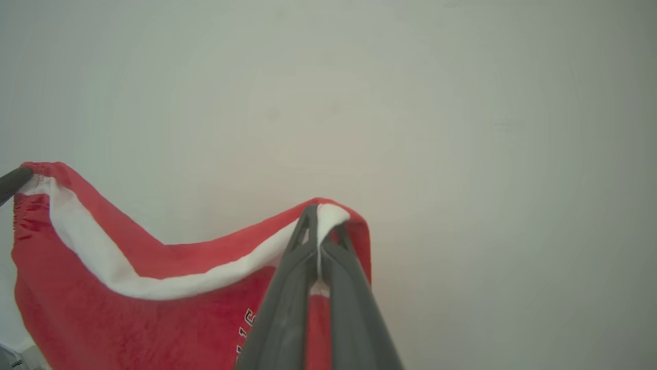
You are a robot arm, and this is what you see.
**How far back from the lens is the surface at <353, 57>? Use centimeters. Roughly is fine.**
About 32 centimeters

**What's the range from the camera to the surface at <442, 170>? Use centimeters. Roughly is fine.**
About 31 centimeters

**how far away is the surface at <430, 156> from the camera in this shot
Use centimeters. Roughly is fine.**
About 31 centimeters

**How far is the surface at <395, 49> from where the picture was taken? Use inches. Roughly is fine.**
About 12 inches

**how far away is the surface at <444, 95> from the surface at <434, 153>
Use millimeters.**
About 68 millimeters

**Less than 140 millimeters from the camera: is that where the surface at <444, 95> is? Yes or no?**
No

